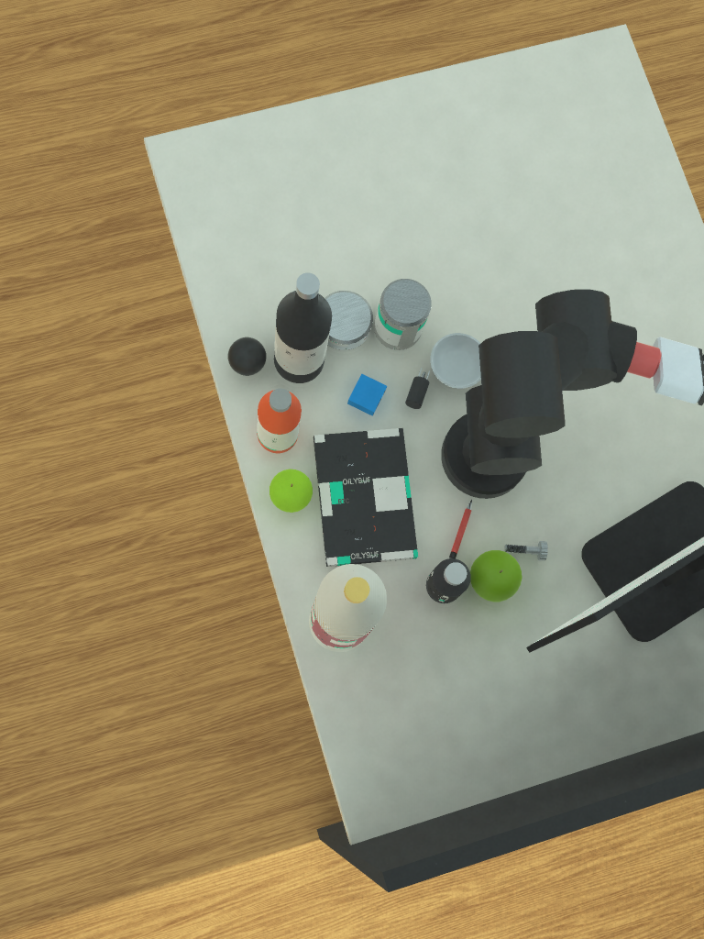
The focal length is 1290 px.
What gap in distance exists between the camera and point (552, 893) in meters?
2.498

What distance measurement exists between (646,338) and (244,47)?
1.356m

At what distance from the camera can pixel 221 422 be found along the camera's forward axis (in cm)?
267.0

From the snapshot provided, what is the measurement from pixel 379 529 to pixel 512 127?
69.5 cm

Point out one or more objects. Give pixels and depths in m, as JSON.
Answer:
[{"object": "book", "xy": [365, 497], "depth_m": 1.876}, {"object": "can", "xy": [401, 314], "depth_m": 1.846}]

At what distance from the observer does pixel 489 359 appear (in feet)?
5.092

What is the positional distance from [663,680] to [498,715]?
0.248 meters

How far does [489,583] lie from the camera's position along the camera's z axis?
181.0 cm

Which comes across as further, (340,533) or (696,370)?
(340,533)

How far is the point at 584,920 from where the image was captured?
249.0 centimetres

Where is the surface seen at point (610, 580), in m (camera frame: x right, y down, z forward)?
(0.378, 0.163, 1.879)

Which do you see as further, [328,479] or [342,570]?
[328,479]

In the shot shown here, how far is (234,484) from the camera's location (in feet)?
8.665

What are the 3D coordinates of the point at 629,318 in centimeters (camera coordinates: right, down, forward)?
(42.9, -23.3, 199.0)

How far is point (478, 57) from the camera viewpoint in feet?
9.581

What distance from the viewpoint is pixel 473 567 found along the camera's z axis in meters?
1.833

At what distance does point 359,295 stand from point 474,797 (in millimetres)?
748

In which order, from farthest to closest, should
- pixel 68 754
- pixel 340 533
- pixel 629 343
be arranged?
pixel 68 754 → pixel 340 533 → pixel 629 343
